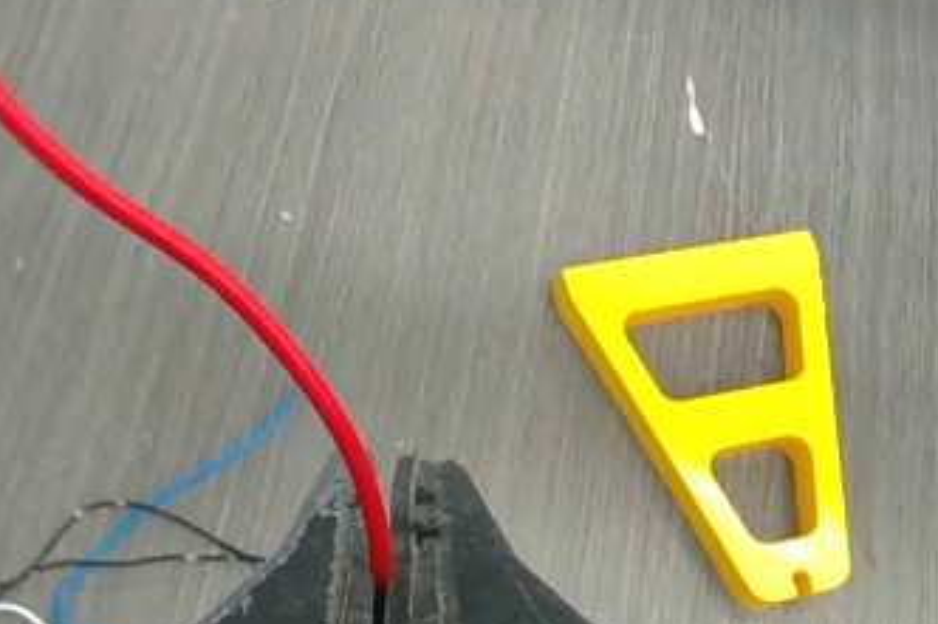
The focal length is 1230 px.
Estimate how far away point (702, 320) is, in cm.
43.8
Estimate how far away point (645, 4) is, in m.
0.491
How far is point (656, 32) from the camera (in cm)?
48.7
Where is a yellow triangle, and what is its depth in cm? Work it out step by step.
Position in the image: (620, 295)
Edge pixels: (683, 248), (739, 597)
Apparent size = sqrt((739 - 683)**2 + (597 - 248)**2) = 353 px
Physical size ~ 12.1 cm
Distance from the camera = focal length * physical size / apparent size = 1230 * 12.1 / 353 = 42.2 cm
